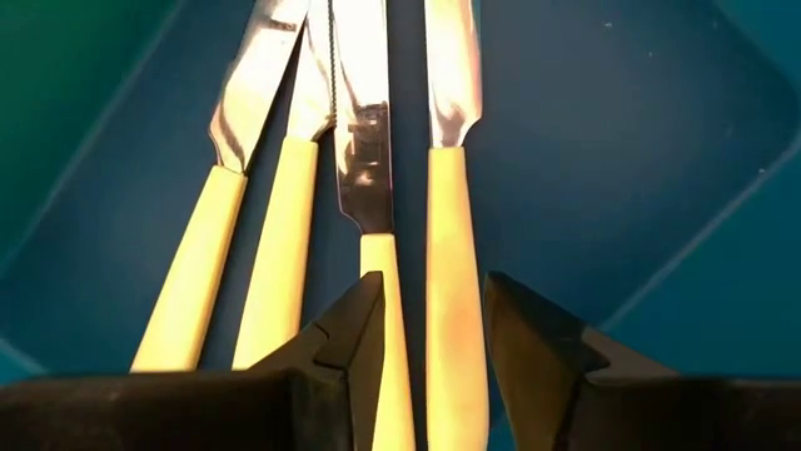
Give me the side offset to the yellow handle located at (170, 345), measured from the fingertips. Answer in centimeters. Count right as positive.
-8.2
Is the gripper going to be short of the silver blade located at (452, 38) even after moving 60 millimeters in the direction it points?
no
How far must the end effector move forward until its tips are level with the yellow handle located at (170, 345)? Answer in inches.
0.3
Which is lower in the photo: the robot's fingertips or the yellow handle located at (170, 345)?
the yellow handle located at (170, 345)
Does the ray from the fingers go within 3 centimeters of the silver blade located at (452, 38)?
no
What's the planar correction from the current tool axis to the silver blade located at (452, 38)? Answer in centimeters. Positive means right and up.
(0.4, 6.5)
